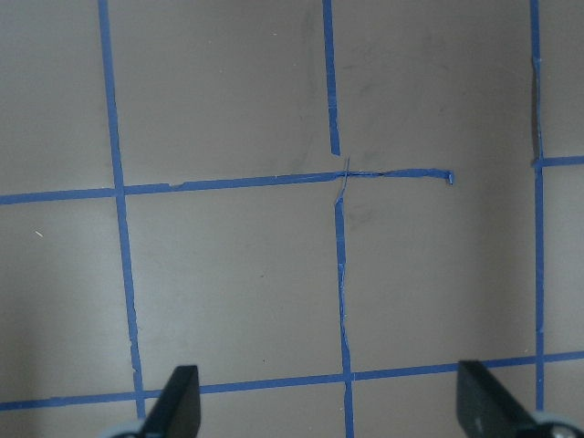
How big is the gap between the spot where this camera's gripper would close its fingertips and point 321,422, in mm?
403

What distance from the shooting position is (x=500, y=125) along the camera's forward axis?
19.26 inches

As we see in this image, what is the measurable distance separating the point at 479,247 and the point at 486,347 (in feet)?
0.408

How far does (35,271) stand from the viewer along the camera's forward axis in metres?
0.478

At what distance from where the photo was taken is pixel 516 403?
0.380ft

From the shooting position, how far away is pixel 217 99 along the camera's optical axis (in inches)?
18.45

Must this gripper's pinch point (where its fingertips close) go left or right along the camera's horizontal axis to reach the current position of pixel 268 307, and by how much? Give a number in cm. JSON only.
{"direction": "left", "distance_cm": 4.1}

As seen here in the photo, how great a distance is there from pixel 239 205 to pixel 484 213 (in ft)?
0.944

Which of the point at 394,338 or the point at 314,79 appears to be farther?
the point at 394,338

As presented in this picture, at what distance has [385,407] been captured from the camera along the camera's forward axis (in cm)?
51.8

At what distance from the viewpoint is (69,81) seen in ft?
1.503

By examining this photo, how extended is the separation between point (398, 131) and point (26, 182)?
0.420 m

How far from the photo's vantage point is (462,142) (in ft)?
1.604

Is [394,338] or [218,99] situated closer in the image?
[218,99]

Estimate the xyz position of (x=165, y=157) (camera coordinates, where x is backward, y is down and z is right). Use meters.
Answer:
(-0.472, -0.070, -0.142)

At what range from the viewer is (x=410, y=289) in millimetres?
504

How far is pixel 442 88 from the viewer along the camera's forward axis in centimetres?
48.1

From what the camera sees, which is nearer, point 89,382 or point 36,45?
point 36,45

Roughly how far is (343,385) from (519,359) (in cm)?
22.0

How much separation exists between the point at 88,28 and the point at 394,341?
494mm

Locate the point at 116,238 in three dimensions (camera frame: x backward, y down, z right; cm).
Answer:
(-47.9, 2.1, -20.0)

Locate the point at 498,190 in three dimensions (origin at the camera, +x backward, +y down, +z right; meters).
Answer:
(-0.497, -0.035, 0.241)

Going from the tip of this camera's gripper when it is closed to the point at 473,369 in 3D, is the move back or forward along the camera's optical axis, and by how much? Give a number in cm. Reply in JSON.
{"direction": "back", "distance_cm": 2.5}

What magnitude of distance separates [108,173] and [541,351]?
558 millimetres

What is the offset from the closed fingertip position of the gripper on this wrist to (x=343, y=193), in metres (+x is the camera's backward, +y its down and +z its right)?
(-0.327, -0.088, 0.046)
